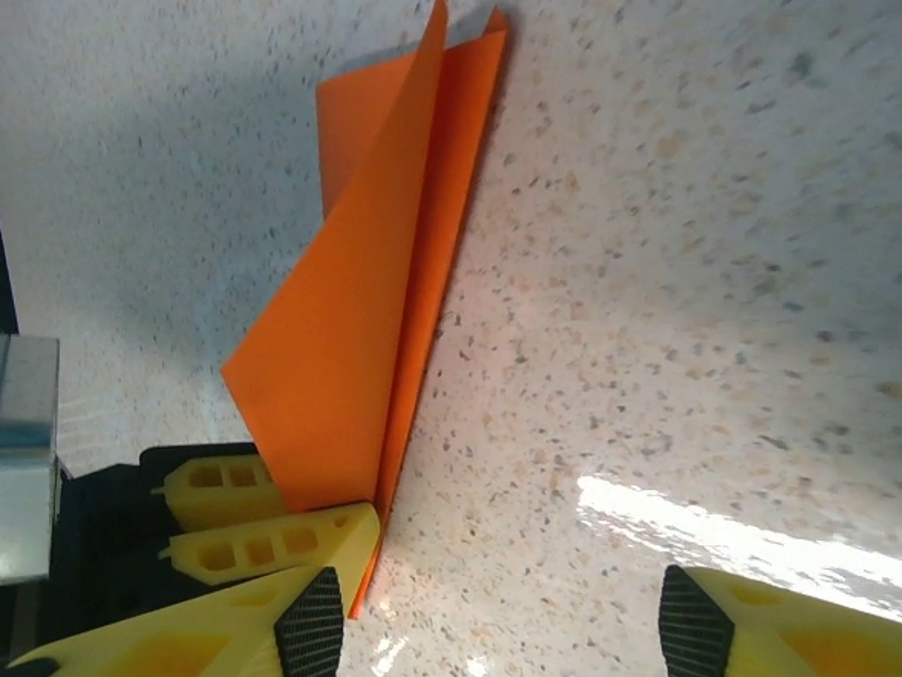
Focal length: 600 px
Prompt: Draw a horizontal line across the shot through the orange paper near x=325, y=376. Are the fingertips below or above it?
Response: below

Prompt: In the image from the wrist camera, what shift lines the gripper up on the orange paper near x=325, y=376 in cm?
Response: left 4.5 / up 0.3

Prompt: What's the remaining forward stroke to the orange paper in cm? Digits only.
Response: 7.2

